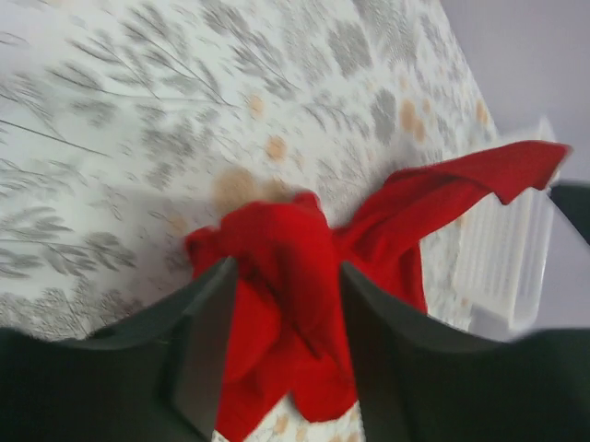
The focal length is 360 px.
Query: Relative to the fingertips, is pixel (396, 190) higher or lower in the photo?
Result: higher
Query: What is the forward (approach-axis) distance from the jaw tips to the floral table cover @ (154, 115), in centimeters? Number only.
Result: 10.6
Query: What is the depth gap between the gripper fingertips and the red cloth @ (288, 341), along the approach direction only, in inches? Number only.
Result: 0.4
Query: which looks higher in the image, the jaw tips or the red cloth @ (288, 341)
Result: the jaw tips
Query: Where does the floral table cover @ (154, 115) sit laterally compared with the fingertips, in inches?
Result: left by 3.1
